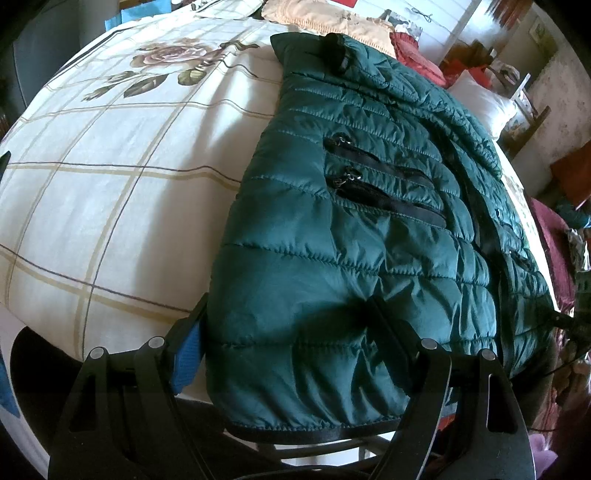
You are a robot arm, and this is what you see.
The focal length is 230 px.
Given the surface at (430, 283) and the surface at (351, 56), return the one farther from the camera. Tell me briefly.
Farther: the surface at (351, 56)

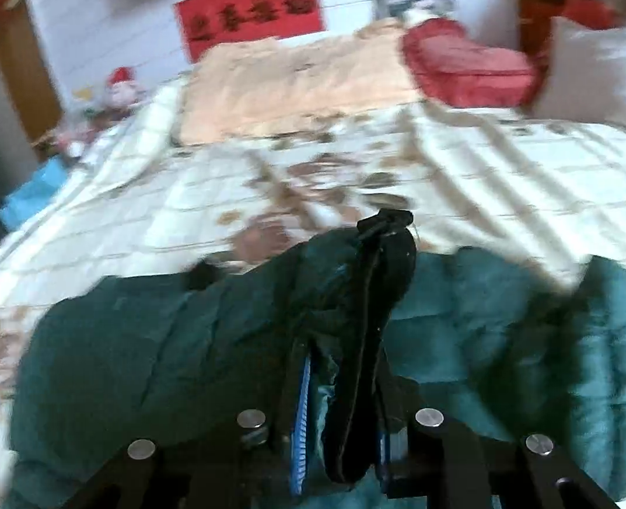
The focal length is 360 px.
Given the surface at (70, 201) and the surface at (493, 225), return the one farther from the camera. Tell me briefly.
Farther: the surface at (70, 201)

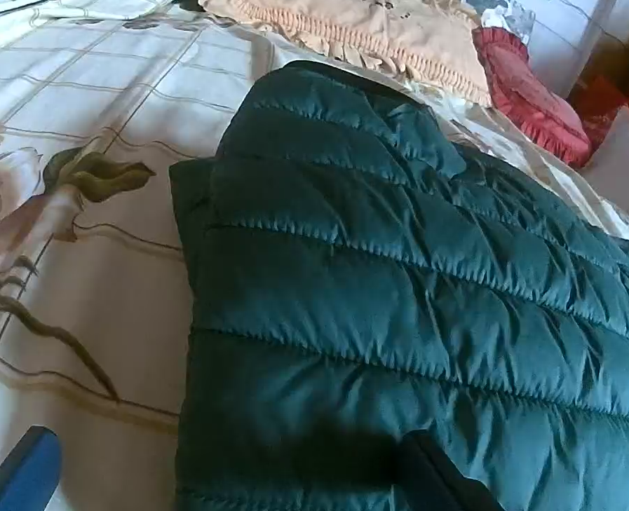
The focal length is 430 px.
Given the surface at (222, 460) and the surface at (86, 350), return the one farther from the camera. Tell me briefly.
Farther: the surface at (86, 350)

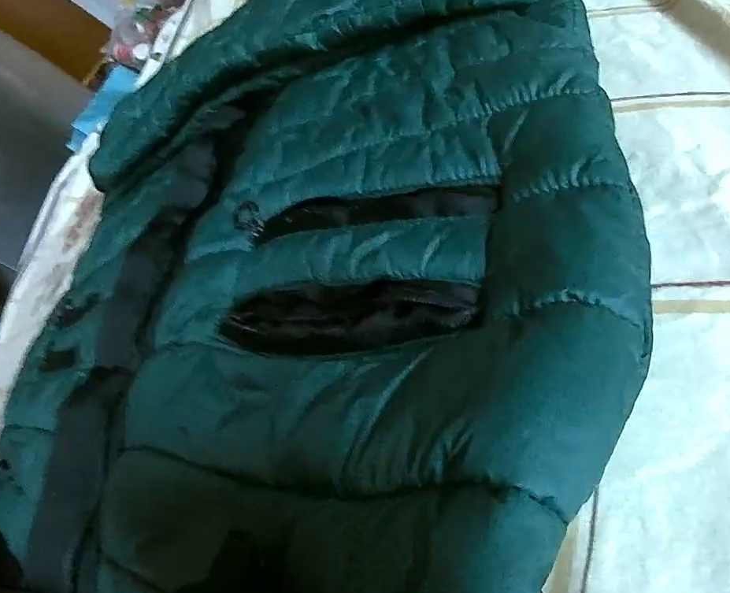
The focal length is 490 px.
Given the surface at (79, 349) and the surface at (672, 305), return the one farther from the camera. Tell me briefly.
Farther: the surface at (79, 349)

